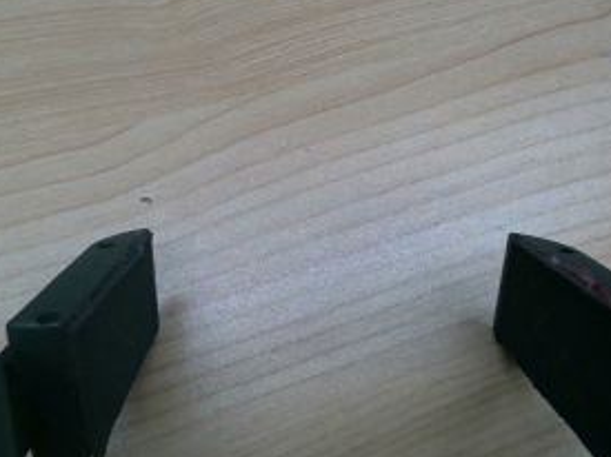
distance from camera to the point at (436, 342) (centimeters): 10.9
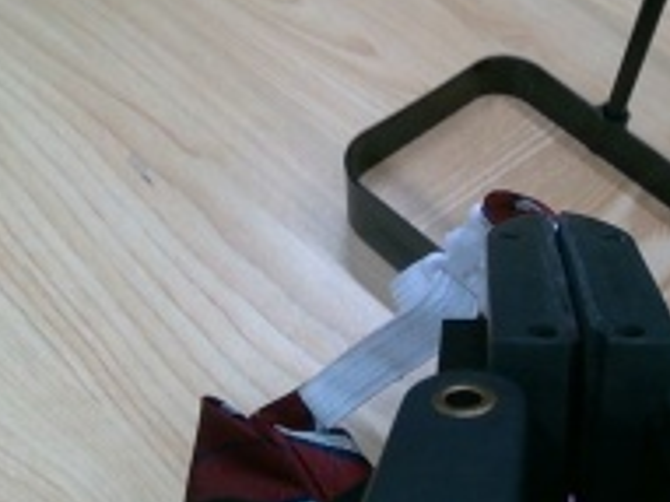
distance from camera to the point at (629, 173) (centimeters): 28.7
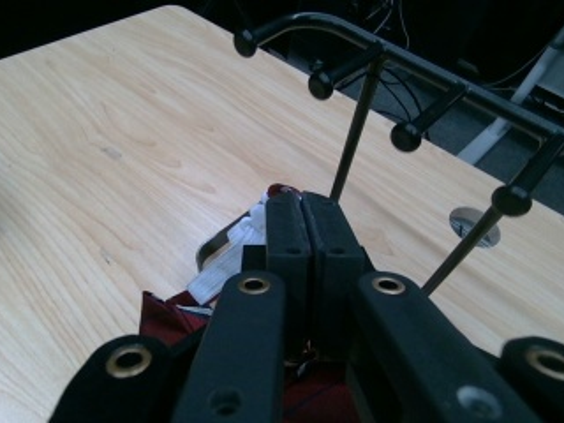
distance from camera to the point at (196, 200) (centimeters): 35.7
